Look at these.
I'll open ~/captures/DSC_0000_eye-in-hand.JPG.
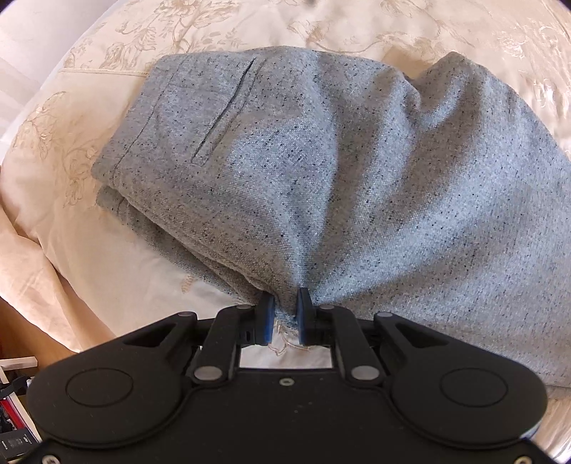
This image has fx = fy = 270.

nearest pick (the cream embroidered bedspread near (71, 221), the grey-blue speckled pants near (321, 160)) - The grey-blue speckled pants
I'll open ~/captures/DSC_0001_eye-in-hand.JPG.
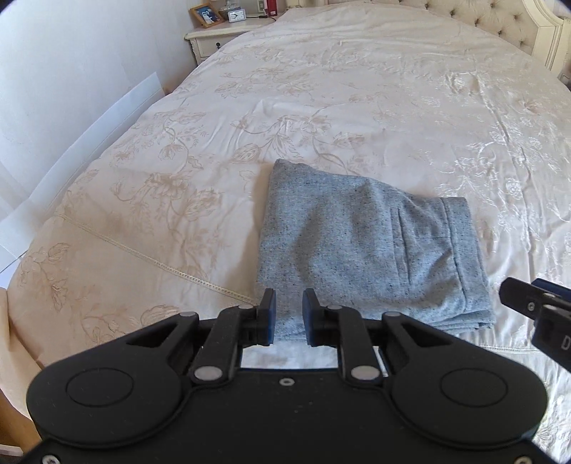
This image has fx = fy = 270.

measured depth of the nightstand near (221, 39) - 55.5 inches
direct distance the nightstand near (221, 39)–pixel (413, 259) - 74.5 inches
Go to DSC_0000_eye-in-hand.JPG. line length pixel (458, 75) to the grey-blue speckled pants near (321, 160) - 5.8 inches
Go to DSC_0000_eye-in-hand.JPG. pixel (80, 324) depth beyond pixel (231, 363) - 6.5 inches
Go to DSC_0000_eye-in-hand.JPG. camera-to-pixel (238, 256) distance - 5.8 inches
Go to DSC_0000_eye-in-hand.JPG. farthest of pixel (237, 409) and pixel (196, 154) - Pixel (196, 154)
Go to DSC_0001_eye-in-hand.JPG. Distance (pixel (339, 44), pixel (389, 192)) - 30.7 inches
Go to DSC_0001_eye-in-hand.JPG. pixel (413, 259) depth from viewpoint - 12.2 inches
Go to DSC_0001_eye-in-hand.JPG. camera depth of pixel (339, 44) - 31.3 inches
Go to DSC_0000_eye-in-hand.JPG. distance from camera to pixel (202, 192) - 6.8 inches
